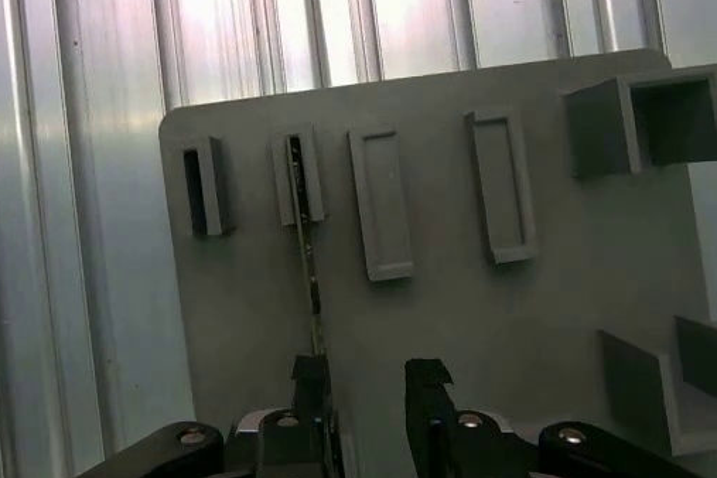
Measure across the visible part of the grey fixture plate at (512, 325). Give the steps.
Real span ≈ 20.5 cm
Edge pixels: (184, 314), (697, 248)
Span in the image = √((697 - 184)² + (314 - 248)²) = 517 px
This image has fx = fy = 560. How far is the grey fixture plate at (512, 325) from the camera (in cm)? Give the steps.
Depth = focal length · real span / span in the image = 560 · 20.5 / 517 = 22.2 cm
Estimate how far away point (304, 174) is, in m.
0.206
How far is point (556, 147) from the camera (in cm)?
22.2
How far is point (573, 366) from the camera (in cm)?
21.9
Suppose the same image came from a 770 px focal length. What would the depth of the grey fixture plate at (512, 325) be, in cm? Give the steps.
Depth = focal length · real span / span in the image = 770 · 20.5 / 517 = 30.5 cm
